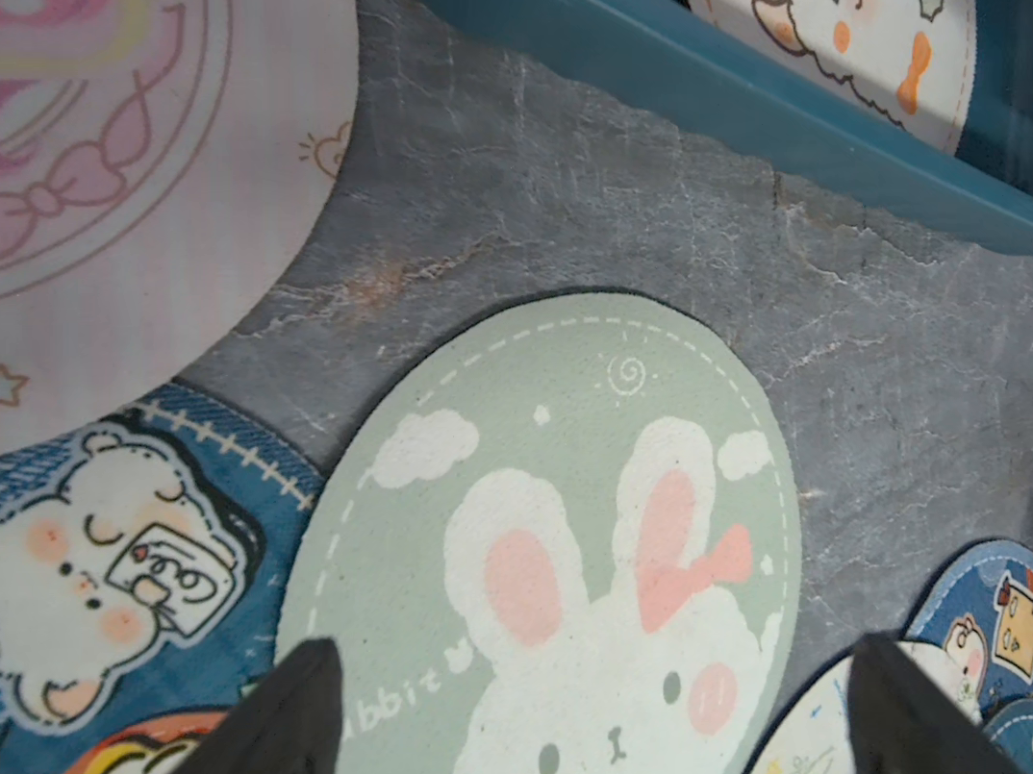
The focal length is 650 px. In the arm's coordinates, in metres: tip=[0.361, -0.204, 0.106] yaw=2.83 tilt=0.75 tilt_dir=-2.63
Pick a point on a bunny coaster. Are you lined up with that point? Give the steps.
Bunny coaster: at (547, 571)
Where the gripper would land, going straight down: (396, 534)
Offset right in the image ~ 0.044 m
Offset up in the image ~ -0.017 m
Image right, in the arm's axes = (cos(yaw), sin(yaw)) = (cos(2.83), sin(2.83)) = (-0.952, 0.307)
Image up, in the arm's axes = (-sin(yaw), cos(yaw)) = (-0.307, -0.952)
Move = offset right * image right + offset up * image up = 0.044 * (-0.952, 0.307) + (-0.017) * (-0.307, -0.952) = (-0.037, 0.030) m
New position = tip + move = (0.361, -0.204) + (-0.037, 0.030) = (0.324, -0.174) m
Length of the move = sqrt((-0.037)**2 + 0.030**2) = 0.048 m
Lined up (within 0.02 m)? 0.048 >= 0.02, so no
